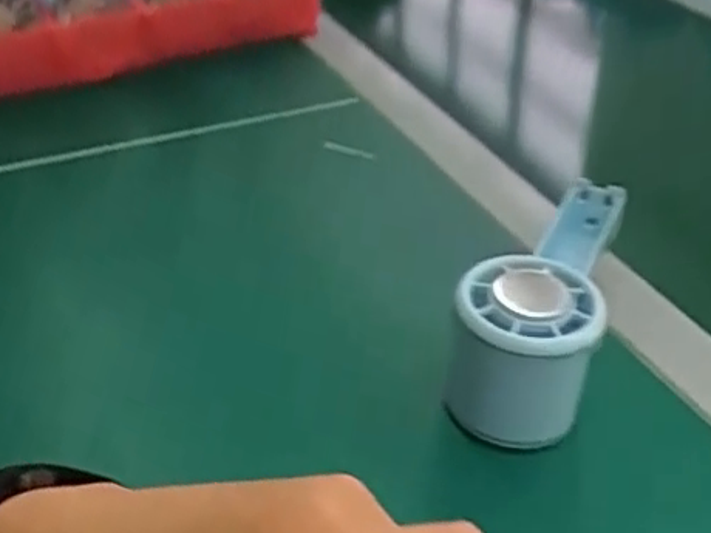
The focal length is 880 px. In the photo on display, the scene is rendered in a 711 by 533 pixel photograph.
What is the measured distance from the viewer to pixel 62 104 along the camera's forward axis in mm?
575

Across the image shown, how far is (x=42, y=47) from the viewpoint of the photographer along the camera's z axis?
1.966 ft

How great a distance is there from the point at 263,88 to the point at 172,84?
0.217ft

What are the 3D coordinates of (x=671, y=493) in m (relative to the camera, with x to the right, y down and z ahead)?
(0.147, 0.106, 0.408)

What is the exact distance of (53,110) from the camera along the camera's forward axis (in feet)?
1.866

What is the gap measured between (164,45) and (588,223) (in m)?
0.349

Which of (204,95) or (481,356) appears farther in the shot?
(204,95)

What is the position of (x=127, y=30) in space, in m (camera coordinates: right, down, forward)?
(-0.166, -0.172, 0.636)

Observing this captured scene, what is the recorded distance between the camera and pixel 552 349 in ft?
1.050

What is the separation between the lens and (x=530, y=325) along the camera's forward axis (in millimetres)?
321

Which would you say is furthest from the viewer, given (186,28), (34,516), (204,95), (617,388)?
(186,28)

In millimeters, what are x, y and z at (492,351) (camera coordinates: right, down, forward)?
(51, 32, 327)

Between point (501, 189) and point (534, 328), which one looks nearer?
point (534, 328)

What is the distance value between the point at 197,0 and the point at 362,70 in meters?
0.136

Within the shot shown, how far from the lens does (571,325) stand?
1.077 ft

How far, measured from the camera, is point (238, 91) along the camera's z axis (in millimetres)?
567

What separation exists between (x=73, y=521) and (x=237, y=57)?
432 millimetres

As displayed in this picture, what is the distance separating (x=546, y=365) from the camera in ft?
1.064

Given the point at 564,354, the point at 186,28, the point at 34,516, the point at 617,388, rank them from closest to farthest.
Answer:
the point at 34,516 < the point at 564,354 < the point at 617,388 < the point at 186,28

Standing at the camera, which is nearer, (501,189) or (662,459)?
(662,459)

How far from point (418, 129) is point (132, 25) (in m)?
0.226

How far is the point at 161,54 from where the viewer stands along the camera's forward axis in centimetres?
63.1

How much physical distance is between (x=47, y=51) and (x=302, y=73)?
0.175 meters
